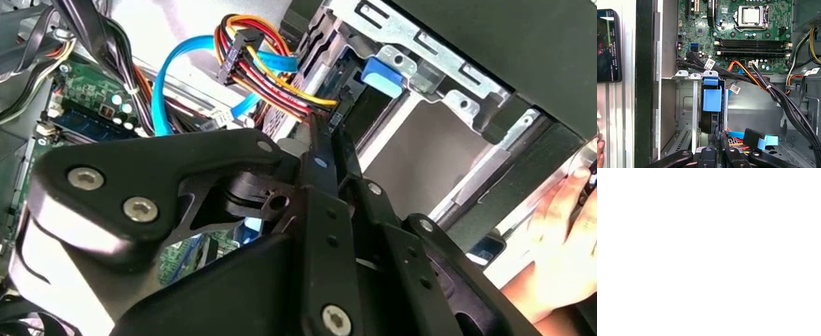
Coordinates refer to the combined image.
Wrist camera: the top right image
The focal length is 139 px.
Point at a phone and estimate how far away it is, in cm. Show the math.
Position in the image: (607, 45)
Edges: (609, 9), (609, 82)
Apparent size = 82 - 9 = 73 px
Real size: about 16.5 cm
Depth = focal length * real size / apparent size = 139 * 16.5 / 73 = 31.4 cm
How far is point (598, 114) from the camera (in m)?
0.332
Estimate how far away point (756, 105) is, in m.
0.320
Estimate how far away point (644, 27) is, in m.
0.146
